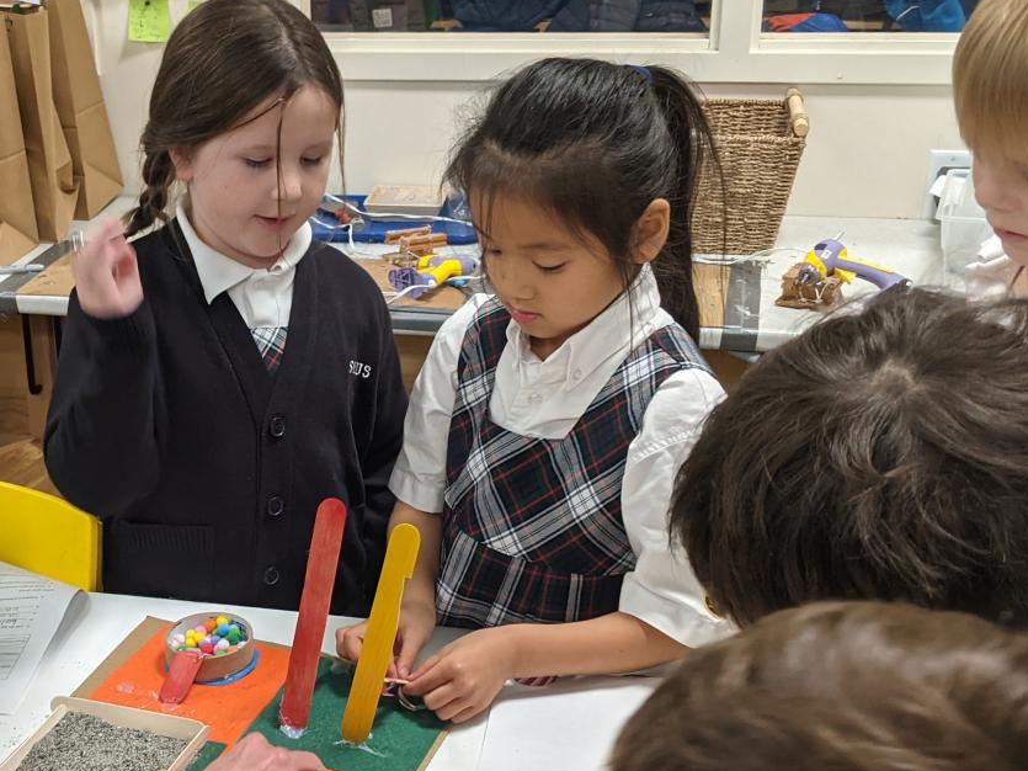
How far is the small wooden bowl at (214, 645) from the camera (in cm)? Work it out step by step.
Edge pixels: (164, 649), (256, 649)
Physical size ≈ 8.9 cm
Size in the image = 256 - 164 = 92 px
Focal length ≈ 1230 px
Depth = focal length × physical size / size in the image = 1230 × 8.9 / 92 = 119.0 cm
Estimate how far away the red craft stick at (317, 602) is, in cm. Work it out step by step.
Edge pixels: (334, 498), (291, 737)
Physical size ≈ 22.3 cm
Size in the image = √((334 - 291)² + (737 - 498)²) = 243 px
Depth = focal length × physical size / size in the image = 1230 × 22.3 / 243 = 112.9 cm
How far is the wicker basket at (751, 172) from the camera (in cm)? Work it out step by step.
Edge pixels: (757, 98), (743, 255)
Physical size ≈ 29.1 cm
Size in the image = √((757 - 743)² + (255 - 98)²) = 158 px
Depth = focal length × physical size / size in the image = 1230 × 29.1 / 158 = 226.5 cm
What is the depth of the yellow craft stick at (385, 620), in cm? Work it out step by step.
Edge pixels: (411, 524), (352, 744)
Physical size ≈ 20.5 cm
Size in the image = √((411 - 352)² + (744 - 524)²) = 228 px
Depth = focal length × physical size / size in the image = 1230 × 20.5 / 228 = 110.6 cm
